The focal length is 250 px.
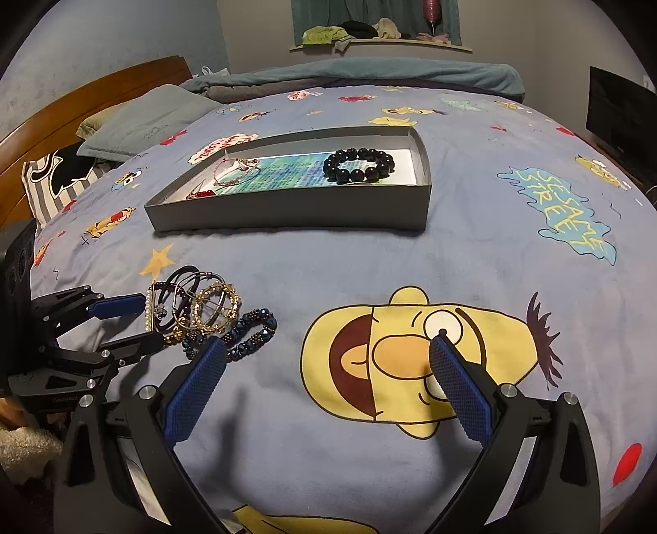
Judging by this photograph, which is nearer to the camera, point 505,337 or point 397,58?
point 505,337

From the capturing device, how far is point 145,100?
2.585 ft

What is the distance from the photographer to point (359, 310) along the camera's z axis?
0.148 meters

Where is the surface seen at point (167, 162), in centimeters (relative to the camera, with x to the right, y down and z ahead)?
(-38.8, -26.4, 49.7)

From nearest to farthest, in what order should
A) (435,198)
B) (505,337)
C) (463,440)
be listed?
(463,440) < (505,337) < (435,198)

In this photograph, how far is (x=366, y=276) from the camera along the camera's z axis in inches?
6.33

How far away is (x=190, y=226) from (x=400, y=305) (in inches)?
8.34

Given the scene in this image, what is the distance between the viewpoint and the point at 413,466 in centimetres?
8.9

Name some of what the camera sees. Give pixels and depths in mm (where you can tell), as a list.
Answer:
- wooden headboard (82,99)
- blue cartoon-print blanket (411,267): 158 mm
- shelf (377,40)

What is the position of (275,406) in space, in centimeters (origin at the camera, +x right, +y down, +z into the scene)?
(-2.7, 7.5, 12.3)

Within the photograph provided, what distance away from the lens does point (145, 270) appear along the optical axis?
0.706 feet

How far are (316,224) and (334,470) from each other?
167 mm

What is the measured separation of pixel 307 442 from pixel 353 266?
0.365ft

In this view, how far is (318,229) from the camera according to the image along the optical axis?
0.630 feet

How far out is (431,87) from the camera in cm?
85.0

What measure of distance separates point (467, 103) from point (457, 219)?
692 millimetres

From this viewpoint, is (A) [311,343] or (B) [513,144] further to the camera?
(B) [513,144]

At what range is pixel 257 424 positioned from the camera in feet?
0.383
